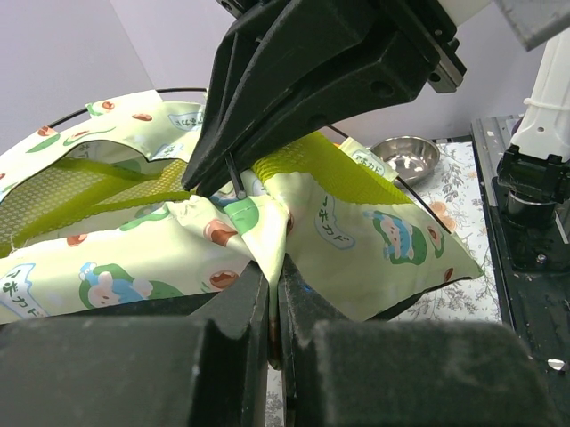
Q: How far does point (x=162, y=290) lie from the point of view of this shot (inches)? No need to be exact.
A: 7 inches
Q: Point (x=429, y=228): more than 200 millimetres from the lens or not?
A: Yes
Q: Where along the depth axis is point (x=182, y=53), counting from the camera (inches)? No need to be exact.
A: 32 inches
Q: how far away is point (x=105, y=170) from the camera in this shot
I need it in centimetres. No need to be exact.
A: 31 centimetres
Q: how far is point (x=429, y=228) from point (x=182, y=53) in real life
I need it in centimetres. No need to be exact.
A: 74 centimetres
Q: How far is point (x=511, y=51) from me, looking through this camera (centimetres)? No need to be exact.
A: 63 centimetres
